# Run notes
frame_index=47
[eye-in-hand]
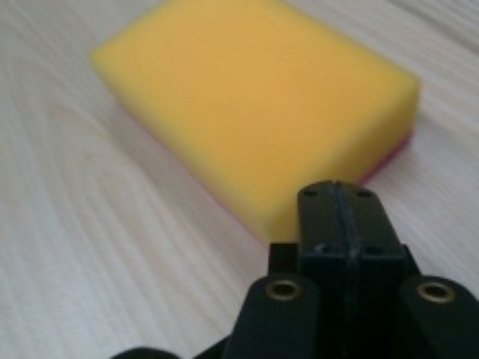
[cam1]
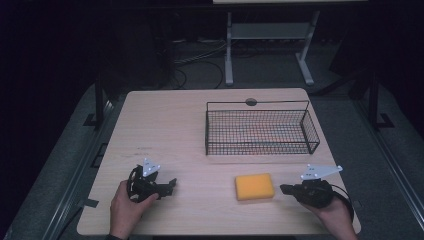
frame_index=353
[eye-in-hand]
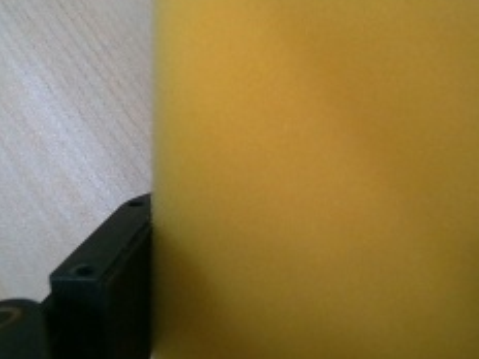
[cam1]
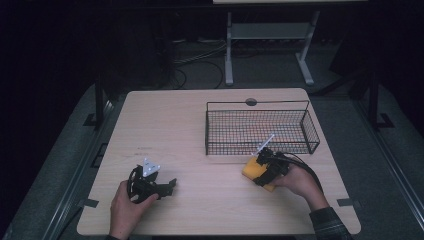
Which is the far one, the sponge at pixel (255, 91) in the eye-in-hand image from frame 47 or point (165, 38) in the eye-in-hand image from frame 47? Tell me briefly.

Point (165, 38) in the eye-in-hand image from frame 47, it's more distant.

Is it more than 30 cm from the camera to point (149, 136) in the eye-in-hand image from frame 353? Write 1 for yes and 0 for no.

0

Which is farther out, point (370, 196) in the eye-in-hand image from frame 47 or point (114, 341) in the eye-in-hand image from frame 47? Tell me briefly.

Point (114, 341) in the eye-in-hand image from frame 47 is farther.

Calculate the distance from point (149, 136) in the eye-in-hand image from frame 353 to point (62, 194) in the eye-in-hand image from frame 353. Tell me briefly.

Estimated: 2.6 cm.

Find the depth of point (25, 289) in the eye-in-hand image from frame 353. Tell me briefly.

Around 11.5 cm.

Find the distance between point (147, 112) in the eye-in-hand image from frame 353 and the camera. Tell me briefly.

That's 11.4 cm.

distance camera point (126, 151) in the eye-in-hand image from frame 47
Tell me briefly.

Around 19.0 cm.

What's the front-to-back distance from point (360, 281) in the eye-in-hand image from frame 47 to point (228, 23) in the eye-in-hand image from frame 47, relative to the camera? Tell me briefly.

Point (228, 23) in the eye-in-hand image from frame 47 is farther by 9.7 cm.

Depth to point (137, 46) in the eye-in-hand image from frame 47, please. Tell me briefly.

I'd estimate 17.4 cm.

